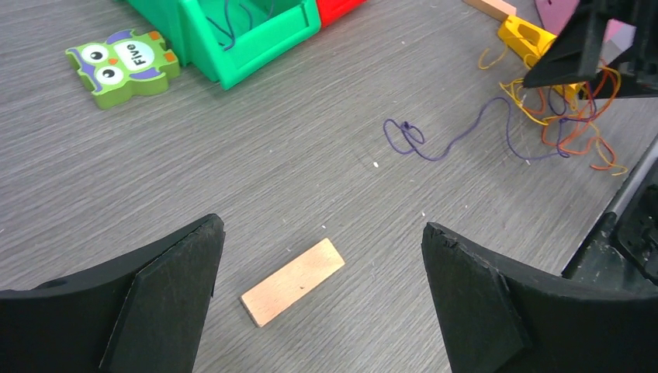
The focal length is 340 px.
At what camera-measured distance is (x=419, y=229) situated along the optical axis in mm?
296

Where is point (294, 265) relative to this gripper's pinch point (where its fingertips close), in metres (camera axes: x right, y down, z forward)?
(-0.021, 0.037, 0.089)

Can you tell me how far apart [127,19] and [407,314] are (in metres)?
0.350

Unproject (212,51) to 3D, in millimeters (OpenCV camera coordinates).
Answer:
(-86, -100, 248)

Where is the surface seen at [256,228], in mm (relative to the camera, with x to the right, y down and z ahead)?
(-55, 31, 256)

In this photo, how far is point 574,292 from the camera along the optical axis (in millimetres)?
68

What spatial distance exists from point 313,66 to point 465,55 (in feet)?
0.669

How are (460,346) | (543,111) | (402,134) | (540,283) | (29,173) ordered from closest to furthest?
(540,283), (460,346), (29,173), (402,134), (543,111)

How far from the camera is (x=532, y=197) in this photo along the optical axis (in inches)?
13.74

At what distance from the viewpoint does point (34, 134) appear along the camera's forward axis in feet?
0.782

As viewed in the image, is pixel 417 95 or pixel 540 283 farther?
pixel 417 95

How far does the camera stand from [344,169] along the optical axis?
0.981ft

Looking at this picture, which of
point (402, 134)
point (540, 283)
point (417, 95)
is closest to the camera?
point (540, 283)

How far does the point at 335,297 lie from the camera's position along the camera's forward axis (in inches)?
9.92

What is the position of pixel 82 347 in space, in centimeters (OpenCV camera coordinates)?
(-4.7, 3.1, 6.4)

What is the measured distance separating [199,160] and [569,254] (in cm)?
36.2

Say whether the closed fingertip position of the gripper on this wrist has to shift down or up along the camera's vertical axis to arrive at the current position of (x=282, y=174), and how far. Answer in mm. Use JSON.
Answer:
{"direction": "up", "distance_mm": 29}

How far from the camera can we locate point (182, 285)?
0.106m

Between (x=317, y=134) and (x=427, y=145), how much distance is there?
4.46 inches

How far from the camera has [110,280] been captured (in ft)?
0.252

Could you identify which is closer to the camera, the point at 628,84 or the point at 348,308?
the point at 348,308

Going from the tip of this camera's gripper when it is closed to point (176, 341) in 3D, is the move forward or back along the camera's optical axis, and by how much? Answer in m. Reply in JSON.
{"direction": "back", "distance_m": 0.046}

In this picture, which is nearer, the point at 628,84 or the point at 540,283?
the point at 540,283

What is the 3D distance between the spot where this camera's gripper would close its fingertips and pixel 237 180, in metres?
0.139

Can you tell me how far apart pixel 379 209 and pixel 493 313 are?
20.7 centimetres

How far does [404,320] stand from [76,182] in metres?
0.261

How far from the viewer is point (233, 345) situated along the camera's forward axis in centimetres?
22.1
